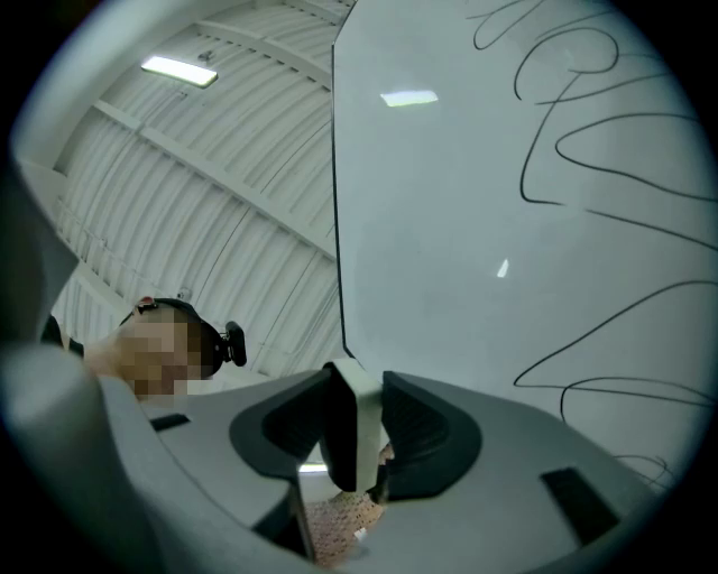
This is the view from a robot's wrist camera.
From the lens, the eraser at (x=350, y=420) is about 9.0cm away.
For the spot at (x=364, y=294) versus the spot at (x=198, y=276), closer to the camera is the spot at (x=364, y=294).
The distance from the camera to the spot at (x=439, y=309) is 17.7cm.
